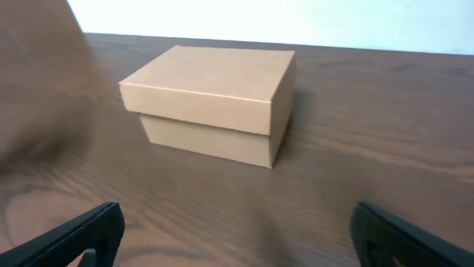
What's the sideways correction so the jaws line up with the whole container at pixel [215, 96]? No need to be exact. Say it as you would aloud.
Left: two centimetres.
How far past the fingertips, in the pointing direction, is the whole container at pixel [215, 96]? No need to be exact. Say it as you would aloud.
Eighteen centimetres.
